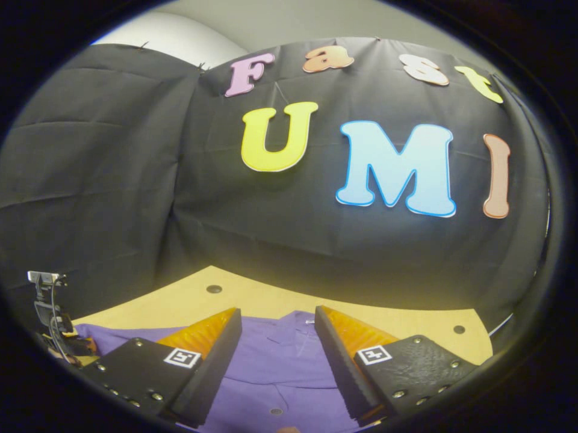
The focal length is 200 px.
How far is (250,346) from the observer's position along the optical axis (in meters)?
0.325

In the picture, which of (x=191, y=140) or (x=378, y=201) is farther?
(x=191, y=140)

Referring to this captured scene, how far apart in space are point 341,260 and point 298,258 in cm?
14.5

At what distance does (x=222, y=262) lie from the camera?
0.789 metres

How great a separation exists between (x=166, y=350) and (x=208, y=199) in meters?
0.813

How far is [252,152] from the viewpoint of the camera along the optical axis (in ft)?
2.271

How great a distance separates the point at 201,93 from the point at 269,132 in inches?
26.84

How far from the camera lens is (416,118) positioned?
432mm

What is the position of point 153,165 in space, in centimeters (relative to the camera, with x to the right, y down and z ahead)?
(-68.3, -30.4, 77.1)

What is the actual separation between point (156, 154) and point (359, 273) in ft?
3.564

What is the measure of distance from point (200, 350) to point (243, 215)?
2.203ft

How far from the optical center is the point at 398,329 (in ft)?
1.303

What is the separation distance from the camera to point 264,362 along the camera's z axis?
0.936 ft

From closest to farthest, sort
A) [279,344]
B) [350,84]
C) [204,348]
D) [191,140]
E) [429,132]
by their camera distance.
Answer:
[204,348], [279,344], [429,132], [350,84], [191,140]

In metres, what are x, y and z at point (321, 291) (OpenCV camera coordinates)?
(0.115, 0.292, 0.609)

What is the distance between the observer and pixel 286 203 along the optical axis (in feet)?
2.121

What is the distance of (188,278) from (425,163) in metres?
0.883

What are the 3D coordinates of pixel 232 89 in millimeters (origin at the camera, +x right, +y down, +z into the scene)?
(-315, -851, 868)

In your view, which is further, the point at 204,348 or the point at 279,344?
the point at 279,344

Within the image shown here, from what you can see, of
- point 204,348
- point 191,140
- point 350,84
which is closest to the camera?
point 204,348

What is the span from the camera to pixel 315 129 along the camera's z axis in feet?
2.009

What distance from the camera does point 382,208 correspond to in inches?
19.98

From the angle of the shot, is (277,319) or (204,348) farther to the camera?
(277,319)
